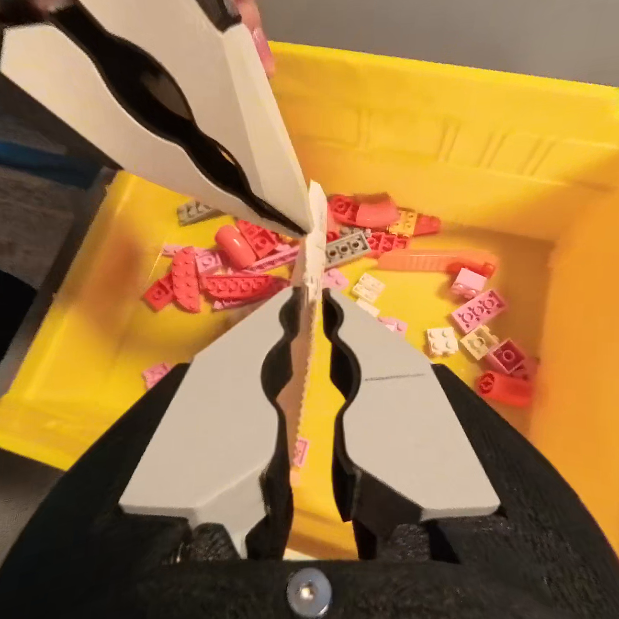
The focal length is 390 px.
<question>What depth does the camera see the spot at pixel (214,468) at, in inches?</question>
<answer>Roughly 2.7 in.</answer>
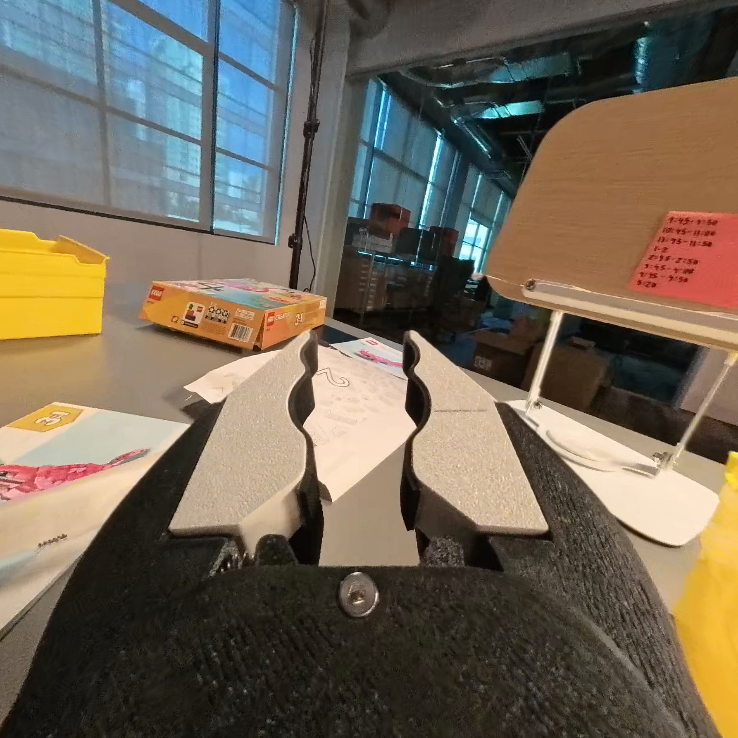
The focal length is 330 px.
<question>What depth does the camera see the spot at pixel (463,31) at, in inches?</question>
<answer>Roughly 96.9 in.</answer>
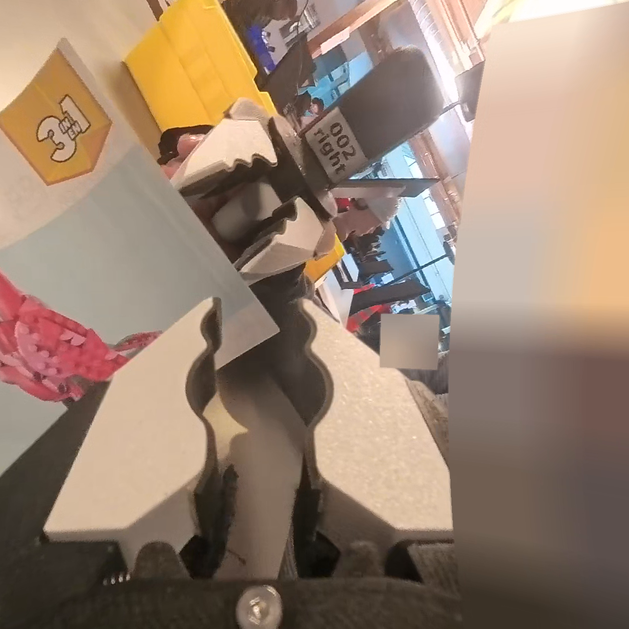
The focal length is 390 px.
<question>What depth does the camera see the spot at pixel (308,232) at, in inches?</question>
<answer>Roughly 8.4 in.</answer>
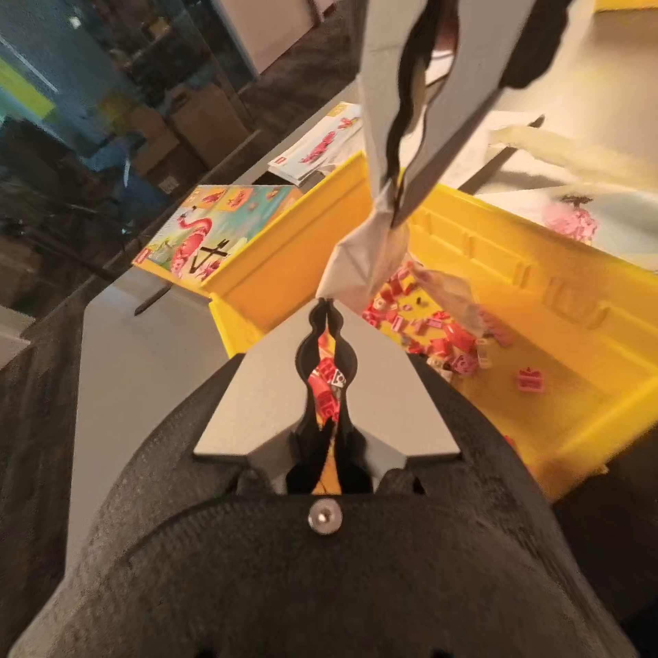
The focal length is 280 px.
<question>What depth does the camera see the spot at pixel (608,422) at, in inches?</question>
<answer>Roughly 5.9 in.</answer>
